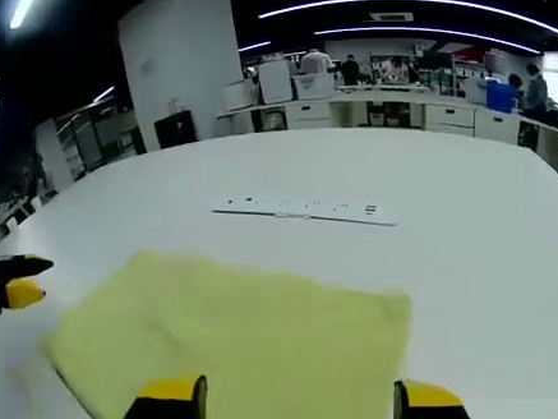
Which object has the greater depth, the point at (279, 240) or the point at (222, 279)?
the point at (279, 240)
Which object has the greater depth, the point at (427, 77) or the point at (360, 363)?
the point at (427, 77)
Which object has the greater depth, the point at (436, 392) or the point at (263, 99)?
the point at (263, 99)
the depth at the point at (391, 390)? No need to be exact. Don't use digits.
thirteen centimetres
